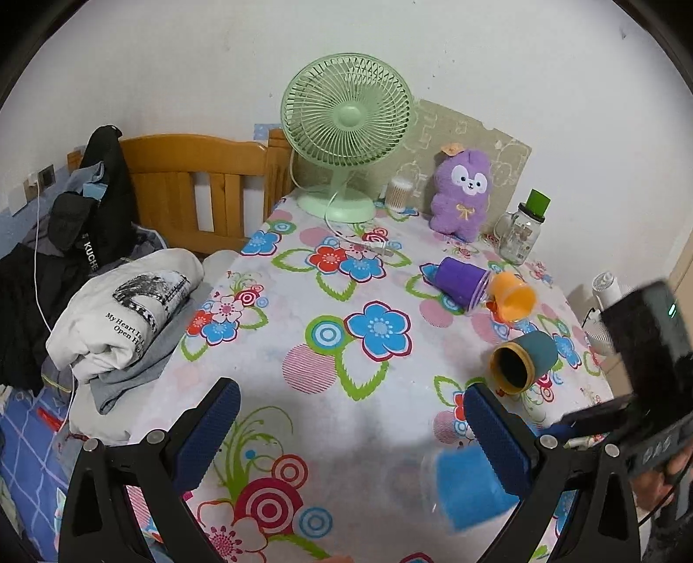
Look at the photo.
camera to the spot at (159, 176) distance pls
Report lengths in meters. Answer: I'd say 0.605 m.
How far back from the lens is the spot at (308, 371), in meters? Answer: Somewhere near 0.260 m.
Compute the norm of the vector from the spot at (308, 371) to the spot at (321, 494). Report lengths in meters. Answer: I get 0.125 m.
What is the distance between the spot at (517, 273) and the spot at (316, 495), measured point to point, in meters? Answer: Somewhere around 0.591 m.
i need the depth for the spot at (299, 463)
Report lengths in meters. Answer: Around 0.186 m.
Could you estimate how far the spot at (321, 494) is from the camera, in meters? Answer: Looks like 0.166 m.
